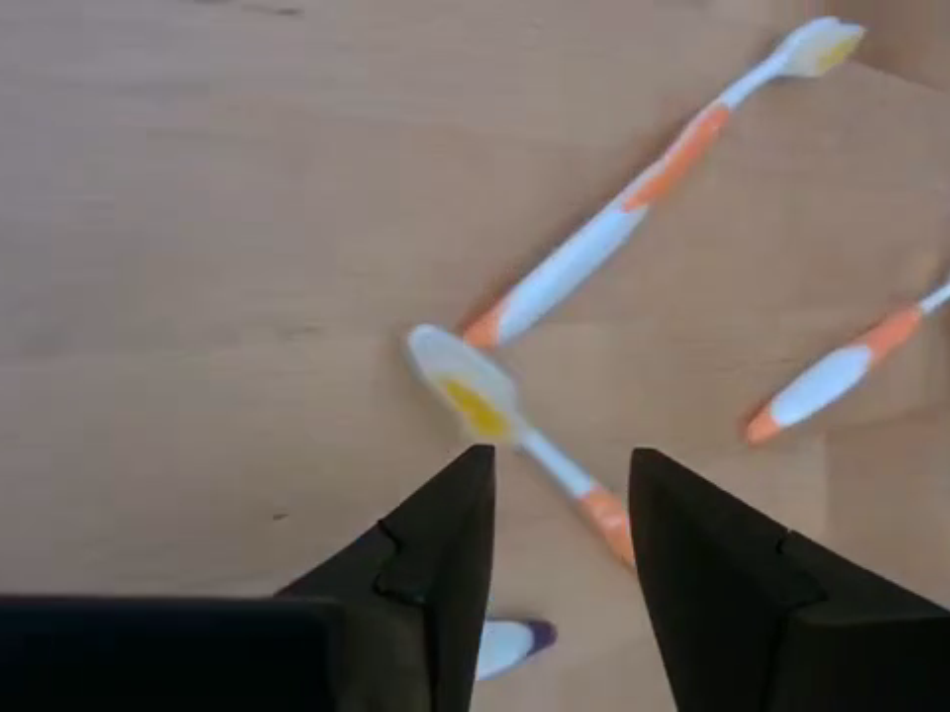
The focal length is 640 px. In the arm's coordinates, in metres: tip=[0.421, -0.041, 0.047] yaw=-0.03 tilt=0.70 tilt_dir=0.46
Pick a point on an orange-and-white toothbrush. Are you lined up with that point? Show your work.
Orange-and-white toothbrush: pixel (818, 46)
Where the gripper would land if it went straight down: (418, 438)
Error right in the picture ≈ 0.146 m
Error up in the picture ≈ 0.122 m
Picture right, in the arm's axes = (cos(yaw), sin(yaw)) = (cos(-0.03), sin(-0.03)) = (1.000, -0.030)
Picture up, in the arm's axes = (-sin(yaw), cos(yaw)) = (0.030, 1.000)
Move = error right × picture right + error up × picture up = 0.146 × (1.000, -0.030) + 0.122 × (0.030, 1.000) = (0.150, 0.118) m
New position = tip + move = (0.421, -0.041) + (0.150, 0.118) = (0.571, 0.077) m
Length of the move = √(0.150² + 0.118²) = 0.191 m
Lined up (within 0.02 m)? 0.191 ≥ 0.02, so no
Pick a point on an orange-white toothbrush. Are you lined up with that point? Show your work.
Orange-white toothbrush: pixel (462, 374)
Where the gripper would land if it went straight down: (418, 438)
Error right in the picture ≈ 0.011 m
Error up in the picture ≈ 0.014 m
Picture right, in the arm's axes = (cos(yaw), sin(yaw)) = (cos(-0.03), sin(-0.03)) = (1.000, -0.030)
Picture up, in the arm's axes = (-sin(yaw), cos(yaw)) = (0.030, 1.000)
Move = error right × picture right + error up × picture up = 0.011 × (1.000, -0.030) + 0.014 × (0.030, 1.000) = (0.011, 0.014) m
New position = tip + move = (0.421, -0.041) + (0.011, 0.014) = (0.432, -0.027) m
Length of the move = √(0.011² + 0.014²) = 0.018 m
Lined up (within 0.02 m)? 0.018 < 0.02, so yes
